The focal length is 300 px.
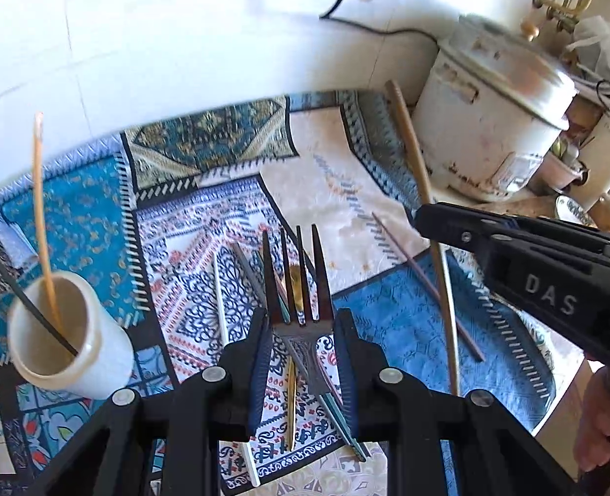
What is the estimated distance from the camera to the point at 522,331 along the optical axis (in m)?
0.305

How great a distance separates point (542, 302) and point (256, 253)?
28.3cm

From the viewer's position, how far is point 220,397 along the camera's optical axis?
72mm

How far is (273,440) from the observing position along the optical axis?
0.733 feet

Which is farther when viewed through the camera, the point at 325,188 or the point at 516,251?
the point at 325,188

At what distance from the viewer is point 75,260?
0.276m

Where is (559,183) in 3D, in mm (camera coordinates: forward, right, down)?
(478, 558, -136)

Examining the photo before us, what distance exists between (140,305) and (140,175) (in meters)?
0.194

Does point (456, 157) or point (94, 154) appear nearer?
point (94, 154)

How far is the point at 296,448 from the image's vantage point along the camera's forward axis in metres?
0.222

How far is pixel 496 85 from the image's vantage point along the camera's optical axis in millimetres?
295

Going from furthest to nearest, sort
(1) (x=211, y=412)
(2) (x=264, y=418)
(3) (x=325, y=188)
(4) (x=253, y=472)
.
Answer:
(3) (x=325, y=188) > (2) (x=264, y=418) > (4) (x=253, y=472) > (1) (x=211, y=412)

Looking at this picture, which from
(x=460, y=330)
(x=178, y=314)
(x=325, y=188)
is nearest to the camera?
(x=178, y=314)

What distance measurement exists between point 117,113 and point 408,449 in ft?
1.399

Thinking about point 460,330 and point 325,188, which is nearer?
point 460,330

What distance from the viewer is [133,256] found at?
11.65 inches

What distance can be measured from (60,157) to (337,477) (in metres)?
0.475

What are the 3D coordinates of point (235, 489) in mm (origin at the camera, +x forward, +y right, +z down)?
(191, -58, 204)

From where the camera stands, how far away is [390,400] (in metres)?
0.071

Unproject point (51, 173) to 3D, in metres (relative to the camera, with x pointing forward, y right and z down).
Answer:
(0.290, -0.338, -0.097)

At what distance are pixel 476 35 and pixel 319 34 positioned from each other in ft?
0.730

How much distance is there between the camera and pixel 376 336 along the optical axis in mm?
296

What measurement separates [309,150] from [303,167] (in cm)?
4.6
